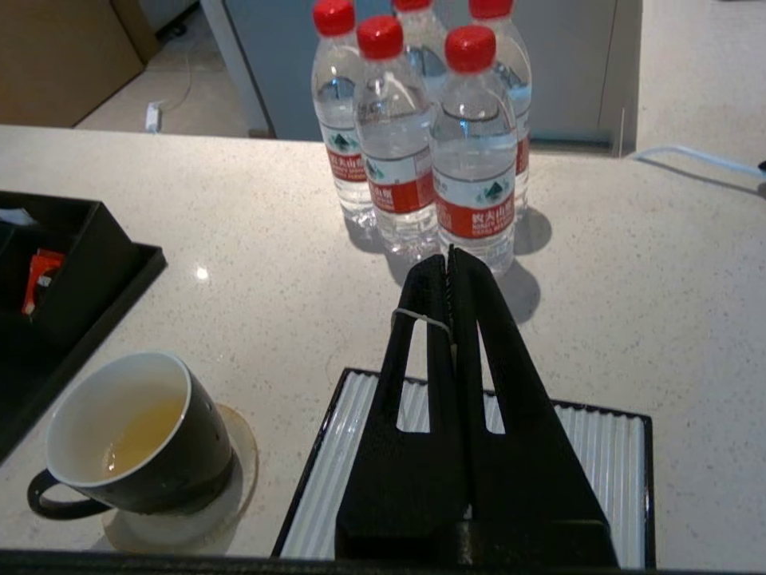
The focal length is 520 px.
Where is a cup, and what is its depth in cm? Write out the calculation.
Position in the image: (175, 481)
Edges: (125, 357), (132, 511)
Apparent size = √((132 - 125)² + (511 - 357)²) = 154 px
True size ≈ 9.6 cm
Depth = focal length × true size / apparent size = 520 × 9.6 / 154 = 32.4 cm
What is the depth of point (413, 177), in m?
0.41
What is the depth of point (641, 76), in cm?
62.7
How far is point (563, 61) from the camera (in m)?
1.47
